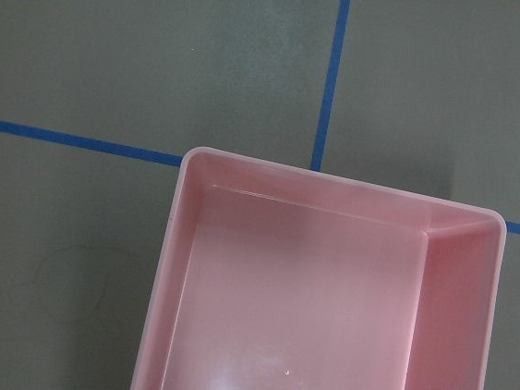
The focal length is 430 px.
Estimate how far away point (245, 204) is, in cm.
40.3
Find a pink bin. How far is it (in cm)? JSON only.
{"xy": [322, 302], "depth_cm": 40.4}
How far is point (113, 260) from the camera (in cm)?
38.9
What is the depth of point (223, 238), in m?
0.399
